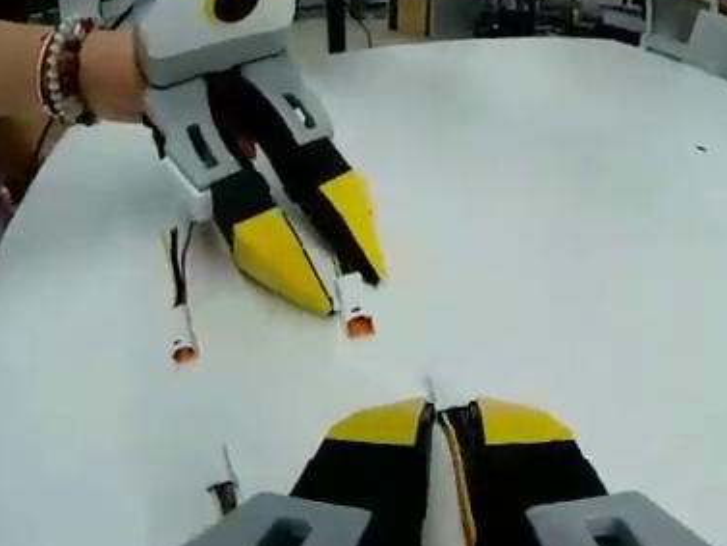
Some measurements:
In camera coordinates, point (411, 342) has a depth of 15.5 centimeters.
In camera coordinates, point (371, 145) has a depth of 29.4 centimeters.
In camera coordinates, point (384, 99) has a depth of 37.8 centimeters.
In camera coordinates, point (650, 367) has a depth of 12.8 centimeters.
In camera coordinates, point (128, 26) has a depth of 16.1 centimeters.
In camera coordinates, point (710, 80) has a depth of 53.1 centimeters.
